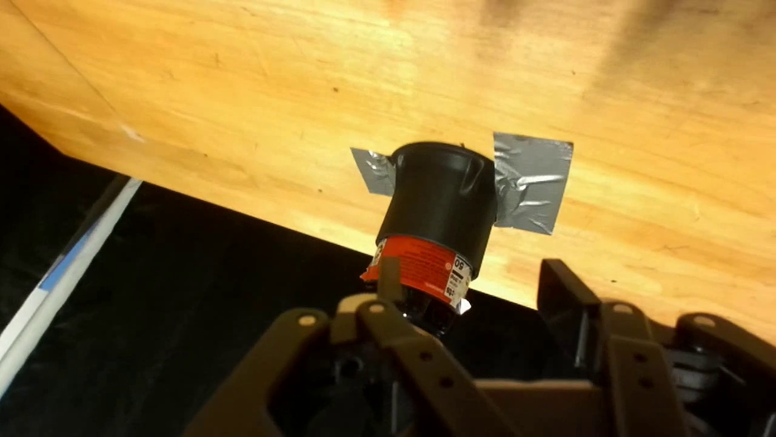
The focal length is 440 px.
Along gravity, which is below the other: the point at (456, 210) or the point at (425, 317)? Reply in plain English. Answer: Of the point at (456, 210) and the point at (425, 317), the point at (456, 210) is lower.
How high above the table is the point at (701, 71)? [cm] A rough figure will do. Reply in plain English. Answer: Relative to the table, the height of the point at (701, 71) is 0 centimetres.
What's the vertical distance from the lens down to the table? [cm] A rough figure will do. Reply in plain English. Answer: The lens's height over the table is 18 centimetres.
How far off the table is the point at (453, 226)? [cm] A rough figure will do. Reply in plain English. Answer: The point at (453, 226) is 5 centimetres above the table.
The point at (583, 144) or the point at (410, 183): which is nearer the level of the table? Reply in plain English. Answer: The one that's lower is the point at (583, 144).
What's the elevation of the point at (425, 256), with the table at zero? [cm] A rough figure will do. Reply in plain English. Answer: The point at (425, 256) is 8 centimetres above the table.
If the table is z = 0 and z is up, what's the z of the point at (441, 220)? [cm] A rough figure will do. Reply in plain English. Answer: Measured up from the table, the point at (441, 220) is at 5 centimetres.
